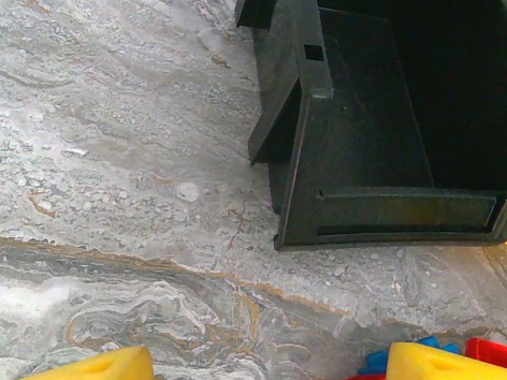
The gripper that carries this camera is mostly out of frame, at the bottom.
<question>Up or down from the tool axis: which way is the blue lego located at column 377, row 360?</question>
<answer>Down.</answer>
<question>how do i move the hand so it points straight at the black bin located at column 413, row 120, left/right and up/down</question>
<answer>8.9cm right; 1.0cm up.</answer>
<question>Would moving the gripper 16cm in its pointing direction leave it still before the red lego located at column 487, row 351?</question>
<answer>No.</answer>
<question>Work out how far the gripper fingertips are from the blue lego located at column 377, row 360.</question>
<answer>11.4cm.</answer>
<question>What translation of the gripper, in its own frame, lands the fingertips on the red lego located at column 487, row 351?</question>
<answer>10.0cm right; 6.8cm down; 7.6cm forward.</answer>
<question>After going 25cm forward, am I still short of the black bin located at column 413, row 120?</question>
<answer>No.</answer>
